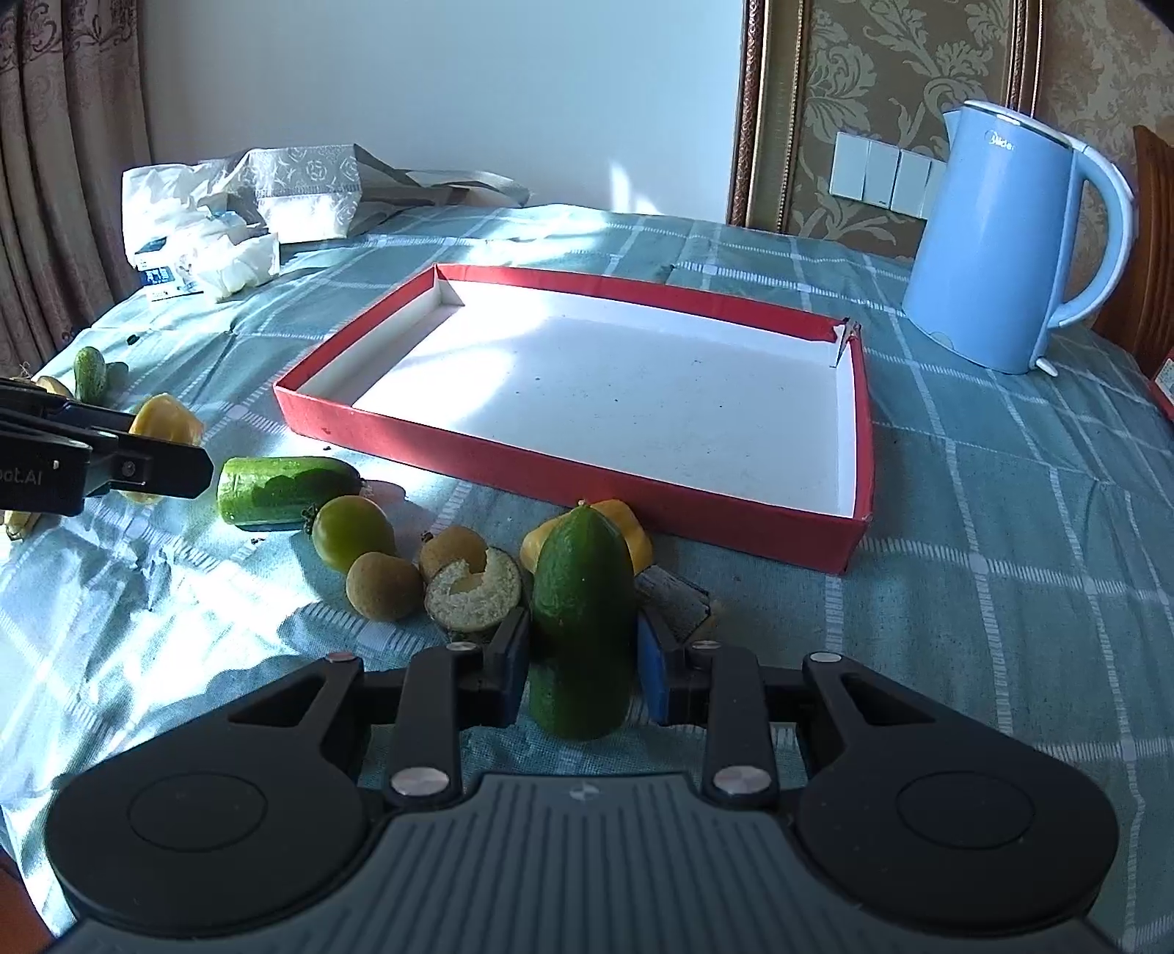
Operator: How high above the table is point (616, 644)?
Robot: Its height is 6.5 centimetres.
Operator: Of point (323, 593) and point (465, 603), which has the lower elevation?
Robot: Point (323, 593) is lower.
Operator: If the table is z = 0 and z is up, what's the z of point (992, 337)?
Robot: It's 2.7 centimetres up.
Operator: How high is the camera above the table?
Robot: It's 18.4 centimetres up.
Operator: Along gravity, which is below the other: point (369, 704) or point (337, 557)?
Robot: It's point (337, 557).
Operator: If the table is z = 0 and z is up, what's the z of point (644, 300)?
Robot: Its height is 2.4 centimetres.
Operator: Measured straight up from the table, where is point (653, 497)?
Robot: Its height is 2.4 centimetres.
